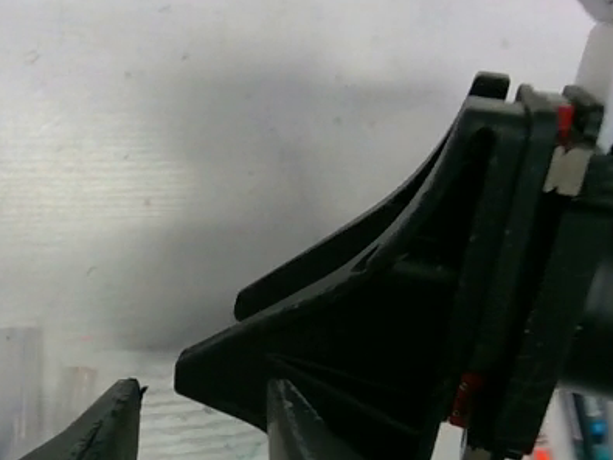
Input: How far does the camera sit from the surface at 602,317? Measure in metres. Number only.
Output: 0.143
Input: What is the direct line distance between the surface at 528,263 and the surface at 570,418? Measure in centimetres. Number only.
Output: 23.7
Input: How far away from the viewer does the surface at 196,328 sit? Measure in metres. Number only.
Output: 0.228
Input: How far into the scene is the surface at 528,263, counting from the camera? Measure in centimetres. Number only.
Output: 13.3
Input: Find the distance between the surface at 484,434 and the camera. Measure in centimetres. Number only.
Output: 15.1
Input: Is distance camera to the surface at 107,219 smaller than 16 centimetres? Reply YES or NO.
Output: NO
